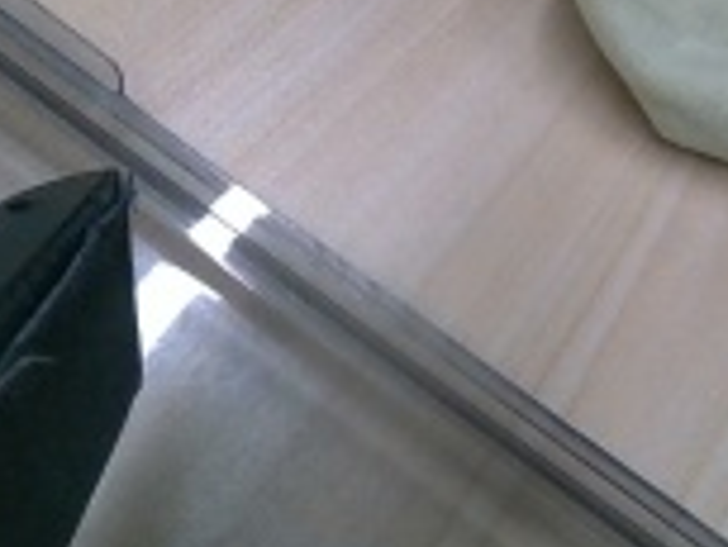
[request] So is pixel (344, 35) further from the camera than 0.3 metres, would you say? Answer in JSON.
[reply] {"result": false}
